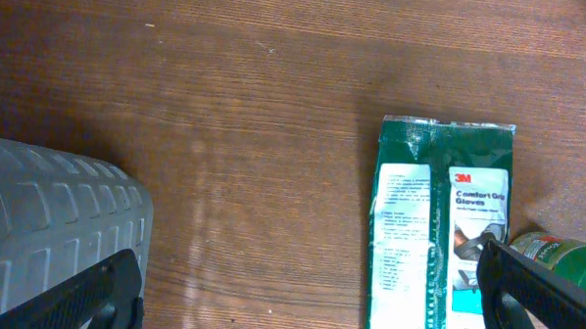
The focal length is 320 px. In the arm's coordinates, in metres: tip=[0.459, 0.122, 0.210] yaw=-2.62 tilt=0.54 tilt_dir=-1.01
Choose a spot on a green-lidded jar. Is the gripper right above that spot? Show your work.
Green-lidded jar: pixel (580, 260)
Spot straight below the gripper: (304, 207)
Error right in the image ≈ 0.205 m
Error up in the image ≈ -0.031 m
Image right, in the arm's axes = (cos(yaw), sin(yaw)) = (cos(-2.62), sin(-2.62)) = (-0.867, -0.498)
Image up, in the arm's axes = (-sin(yaw), cos(yaw)) = (0.498, -0.867)
Move = error right · image right + error up · image up = 0.205 · (-0.867, -0.498) + (-0.031) · (0.498, -0.867) = (-0.193, -0.075) m
Target = tip + move = (0.459, 0.122) + (-0.193, -0.075) = (0.266, 0.047) m
Distance to move = √((-0.193)² + (-0.075)²) = 0.207 m
Lined up (within 0.02 m)? 0.207 ≥ 0.02, so no
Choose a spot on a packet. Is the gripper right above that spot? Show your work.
Packet: pixel (443, 171)
Spot straight below the gripper: (304, 207)
Error right in the image ≈ 0.132 m
Error up in the image ≈ 0.036 m
Image right, in the arm's axes = (cos(yaw), sin(yaw)) = (cos(-2.62), sin(-2.62)) = (-0.867, -0.498)
Image up, in the arm's axes = (-sin(yaw), cos(yaw)) = (0.498, -0.867)
Move = error right · image right + error up · image up = 0.132 · (-0.867, -0.498) + 0.036 · (0.498, -0.867) = (-0.097, -0.097) m
Target = tip + move = (0.459, 0.122) + (-0.097, -0.097) = (0.362, 0.025) m
Distance to move = √((-0.097)² + (-0.097)²) = 0.137 m
Lined up (within 0.02 m)? 0.137 ≥ 0.02, so no
